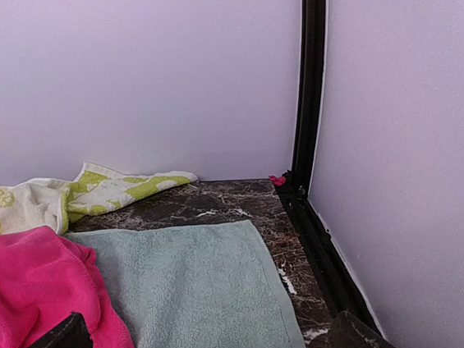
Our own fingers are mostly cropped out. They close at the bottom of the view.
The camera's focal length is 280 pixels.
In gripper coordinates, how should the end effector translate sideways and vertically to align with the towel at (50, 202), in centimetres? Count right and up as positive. [-23.9, -9.2]
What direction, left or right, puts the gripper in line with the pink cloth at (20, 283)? left
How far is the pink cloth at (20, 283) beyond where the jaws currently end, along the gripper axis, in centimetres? 8.1
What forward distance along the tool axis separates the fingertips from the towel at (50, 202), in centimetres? 27.0
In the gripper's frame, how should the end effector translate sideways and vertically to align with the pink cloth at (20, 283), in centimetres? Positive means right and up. [-16.4, -7.2]
